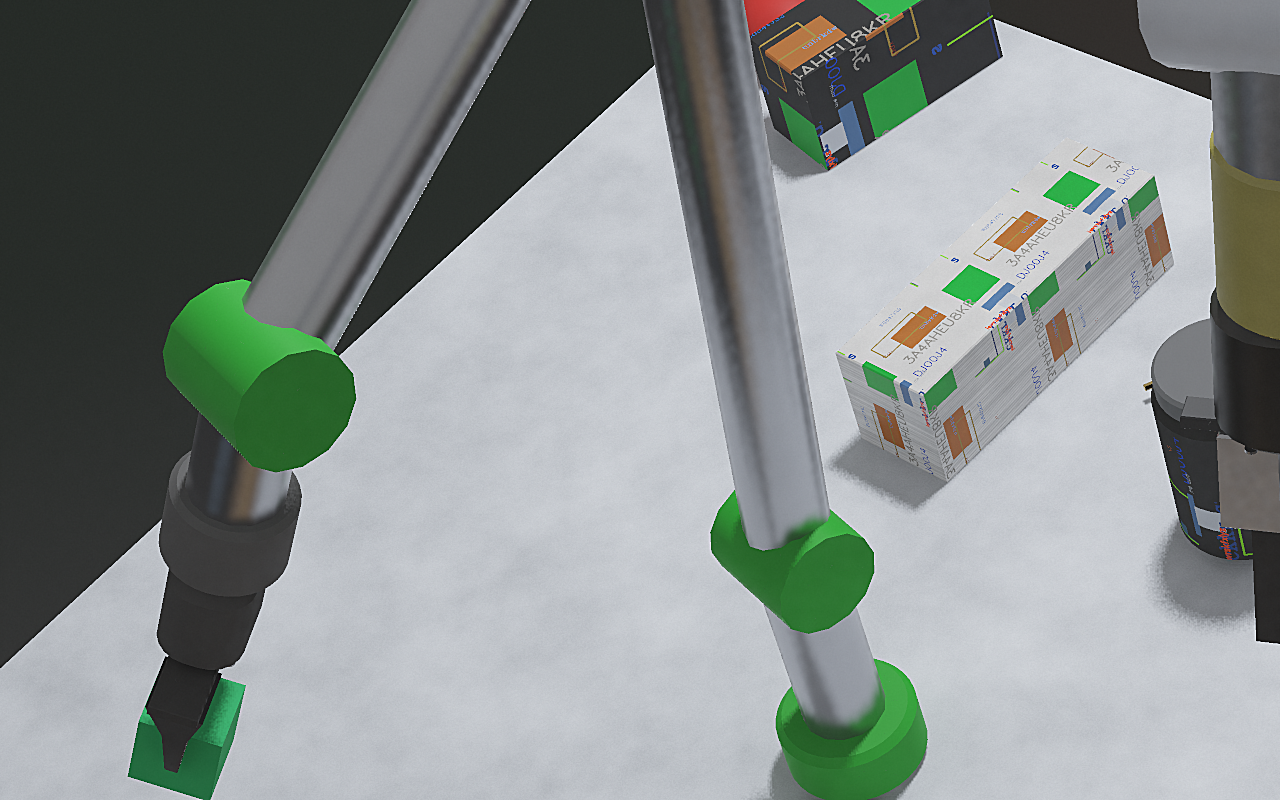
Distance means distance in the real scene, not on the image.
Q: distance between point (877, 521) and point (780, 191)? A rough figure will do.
0.3 metres.
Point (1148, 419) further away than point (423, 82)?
Yes.
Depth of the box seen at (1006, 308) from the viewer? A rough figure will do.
2.2 metres.
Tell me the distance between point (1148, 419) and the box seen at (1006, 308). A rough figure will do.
0.1 metres.
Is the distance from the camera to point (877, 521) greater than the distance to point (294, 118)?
No.
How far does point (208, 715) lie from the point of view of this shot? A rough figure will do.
1.8 metres.
